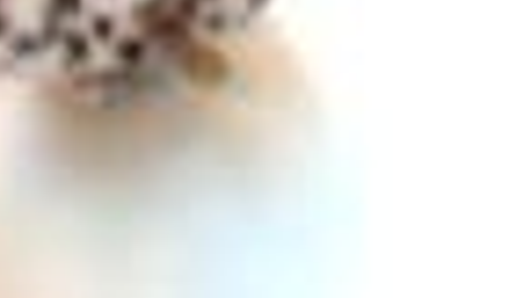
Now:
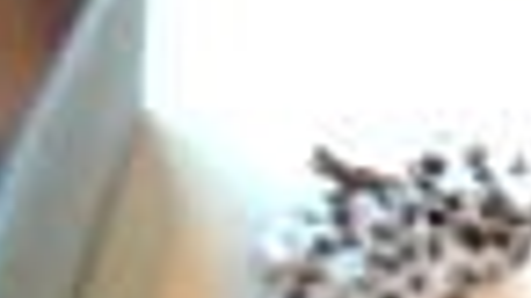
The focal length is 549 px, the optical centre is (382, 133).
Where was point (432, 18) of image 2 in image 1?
out of view
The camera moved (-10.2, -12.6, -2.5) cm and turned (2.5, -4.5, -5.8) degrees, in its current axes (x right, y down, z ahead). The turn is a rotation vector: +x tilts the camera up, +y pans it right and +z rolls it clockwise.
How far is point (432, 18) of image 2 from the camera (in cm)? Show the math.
Same point in image 1: out of view, so can't triangulate
Depth ≈ 36.3 cm
